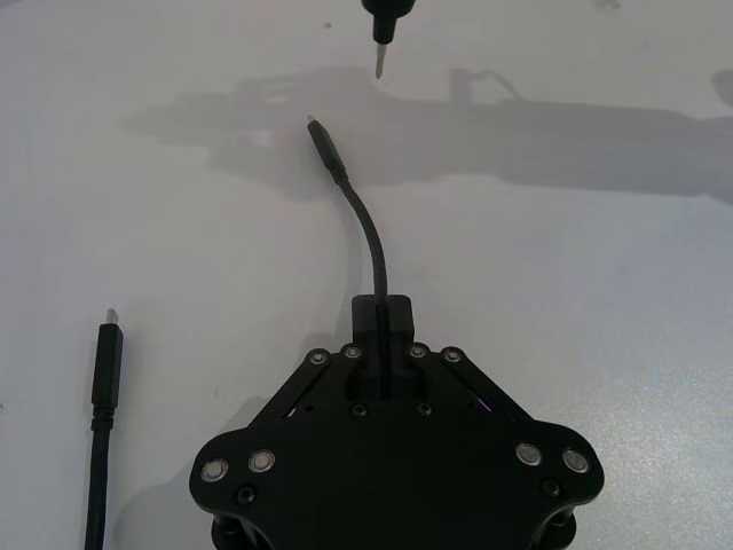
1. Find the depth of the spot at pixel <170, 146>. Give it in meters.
It's roughly 0.209 meters from the lens.
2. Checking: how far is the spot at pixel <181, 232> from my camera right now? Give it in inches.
7.2 inches, roughly.
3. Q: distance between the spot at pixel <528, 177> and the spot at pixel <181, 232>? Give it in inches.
It comes to 6.3 inches.
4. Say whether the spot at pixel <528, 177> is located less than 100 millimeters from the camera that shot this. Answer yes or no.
No
